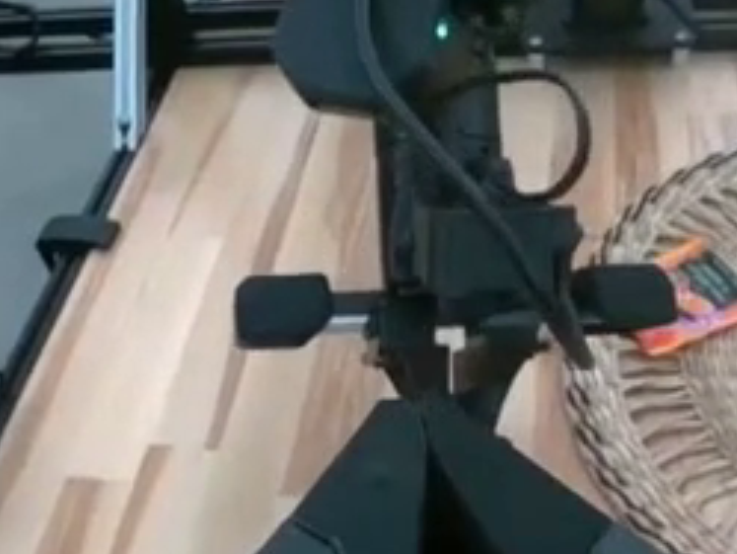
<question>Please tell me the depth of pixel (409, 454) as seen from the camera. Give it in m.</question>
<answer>I'd estimate 0.091 m.</answer>
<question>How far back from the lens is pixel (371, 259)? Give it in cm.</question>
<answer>64.1 cm or so.</answer>
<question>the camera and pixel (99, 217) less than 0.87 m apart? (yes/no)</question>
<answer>Yes.</answer>
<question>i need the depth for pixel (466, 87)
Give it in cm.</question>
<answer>Roughly 38.2 cm.</answer>
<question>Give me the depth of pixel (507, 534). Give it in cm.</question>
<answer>The depth is 7.5 cm.</answer>
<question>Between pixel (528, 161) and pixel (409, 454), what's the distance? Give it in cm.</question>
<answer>Estimated: 61.1 cm.</answer>
